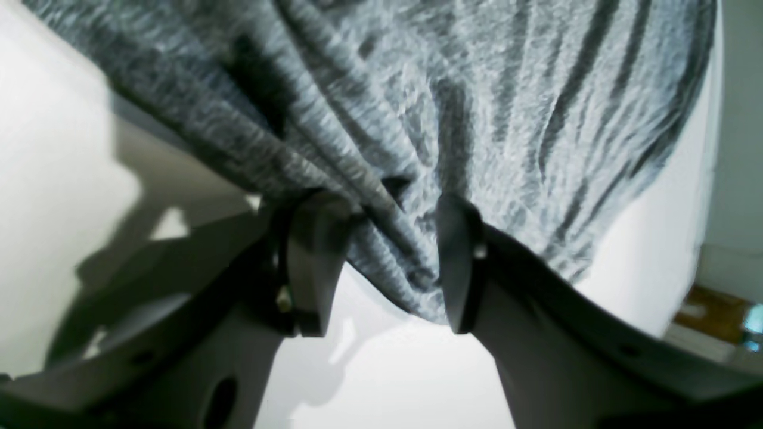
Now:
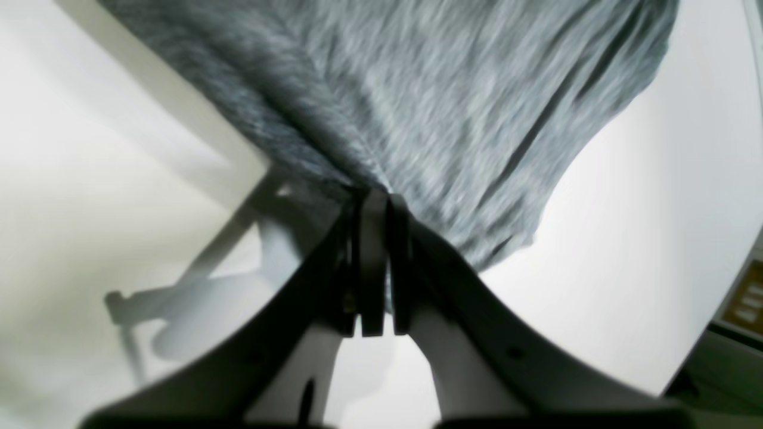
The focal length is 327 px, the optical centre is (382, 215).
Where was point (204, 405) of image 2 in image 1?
on the gripper
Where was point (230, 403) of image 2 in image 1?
on the gripper
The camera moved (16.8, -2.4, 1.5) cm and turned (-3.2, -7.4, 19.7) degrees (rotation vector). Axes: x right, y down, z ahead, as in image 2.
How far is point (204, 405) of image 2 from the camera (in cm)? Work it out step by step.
Same point in image 1: it moves with the camera, so can't triangulate
Depth ≈ 4.5 cm
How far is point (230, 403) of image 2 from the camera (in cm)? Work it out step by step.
Same point in image 1: it moves with the camera, so can't triangulate
Depth ≈ 4.5 cm
